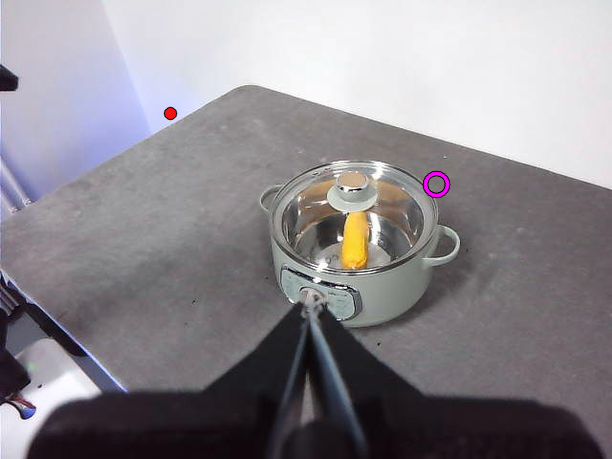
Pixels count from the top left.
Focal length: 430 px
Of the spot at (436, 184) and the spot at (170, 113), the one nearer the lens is the spot at (436, 184).
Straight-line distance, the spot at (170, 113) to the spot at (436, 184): 110.8 centimeters.
